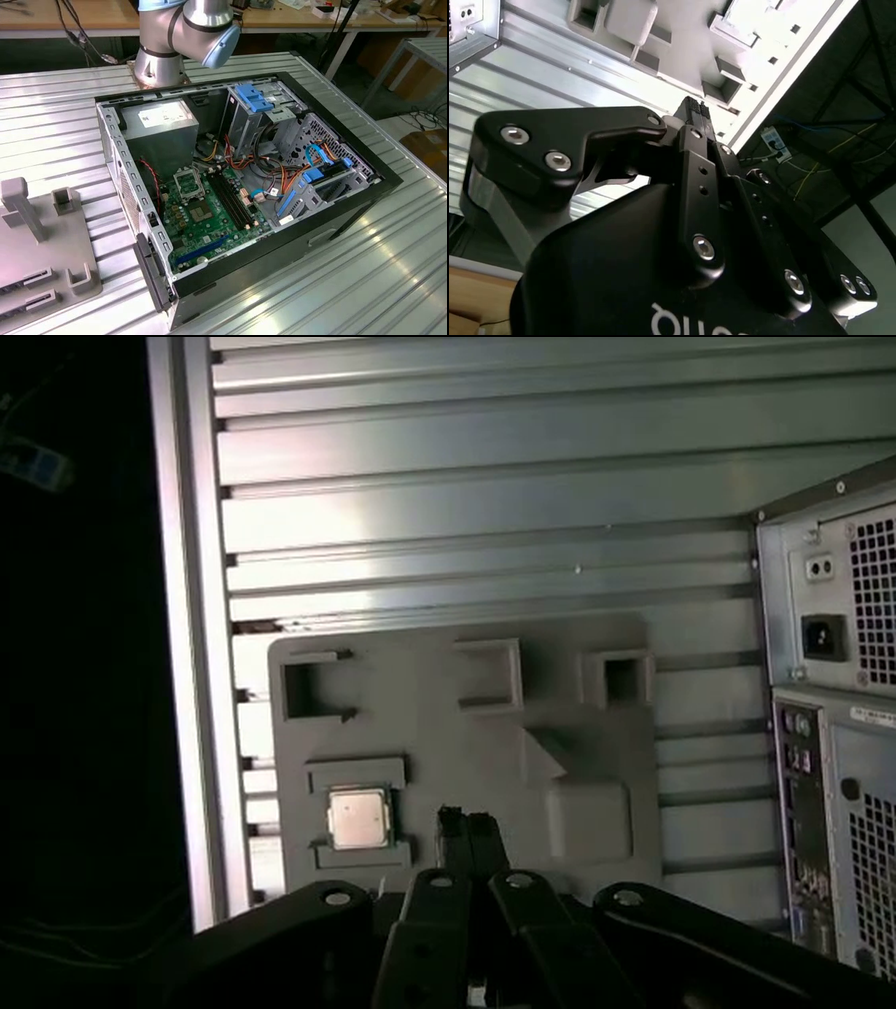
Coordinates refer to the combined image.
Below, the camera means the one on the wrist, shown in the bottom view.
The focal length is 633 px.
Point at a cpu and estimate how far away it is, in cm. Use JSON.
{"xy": [357, 815], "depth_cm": 35.0}
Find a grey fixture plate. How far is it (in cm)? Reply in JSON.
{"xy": [459, 724], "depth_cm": 36.1}
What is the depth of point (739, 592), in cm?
36.5
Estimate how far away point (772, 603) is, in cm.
35.5
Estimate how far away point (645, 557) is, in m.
0.366
